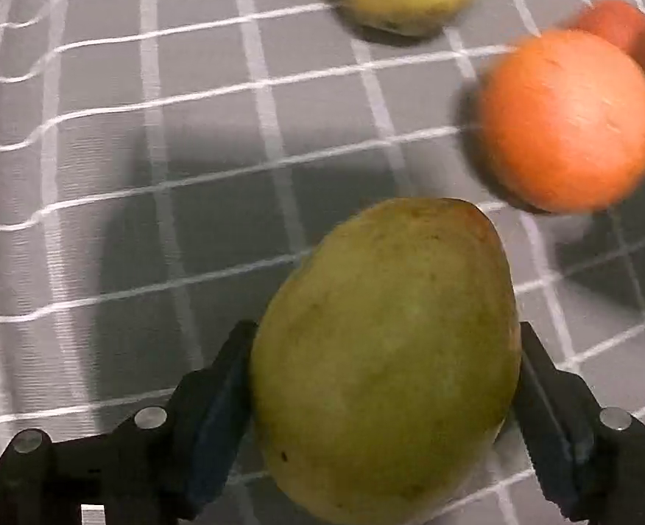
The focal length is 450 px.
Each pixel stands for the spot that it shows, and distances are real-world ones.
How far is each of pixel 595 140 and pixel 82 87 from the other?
6.91 inches

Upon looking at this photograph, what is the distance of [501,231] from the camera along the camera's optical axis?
0.152 m

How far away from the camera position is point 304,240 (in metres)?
0.148

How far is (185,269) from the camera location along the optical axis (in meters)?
0.140

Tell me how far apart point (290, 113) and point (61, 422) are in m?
0.132

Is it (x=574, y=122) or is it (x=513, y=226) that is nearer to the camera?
(x=574, y=122)

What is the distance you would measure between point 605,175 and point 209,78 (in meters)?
0.139

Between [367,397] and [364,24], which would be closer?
[367,397]

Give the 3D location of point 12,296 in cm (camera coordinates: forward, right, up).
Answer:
(12.8, -10.7, -1.5)

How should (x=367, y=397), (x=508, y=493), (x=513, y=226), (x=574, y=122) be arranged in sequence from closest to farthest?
(x=367, y=397), (x=574, y=122), (x=508, y=493), (x=513, y=226)

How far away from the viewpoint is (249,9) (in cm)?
16.0

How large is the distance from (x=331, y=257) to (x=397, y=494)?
0.158ft

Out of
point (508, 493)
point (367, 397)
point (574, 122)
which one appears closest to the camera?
point (367, 397)

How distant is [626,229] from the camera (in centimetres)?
15.3

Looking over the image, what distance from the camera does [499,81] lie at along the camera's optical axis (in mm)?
121

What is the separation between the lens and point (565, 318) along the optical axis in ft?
0.481

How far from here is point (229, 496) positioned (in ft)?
0.417

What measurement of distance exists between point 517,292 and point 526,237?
0.068 ft

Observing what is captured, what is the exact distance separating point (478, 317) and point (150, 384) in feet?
0.331

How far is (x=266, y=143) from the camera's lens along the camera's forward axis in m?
0.152

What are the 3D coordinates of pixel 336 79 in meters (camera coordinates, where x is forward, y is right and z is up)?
(0.159, 0.004, 0.068)

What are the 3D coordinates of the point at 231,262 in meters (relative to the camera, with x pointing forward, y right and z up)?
(0.143, -0.029, 0.000)

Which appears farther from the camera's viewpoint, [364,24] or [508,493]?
[364,24]
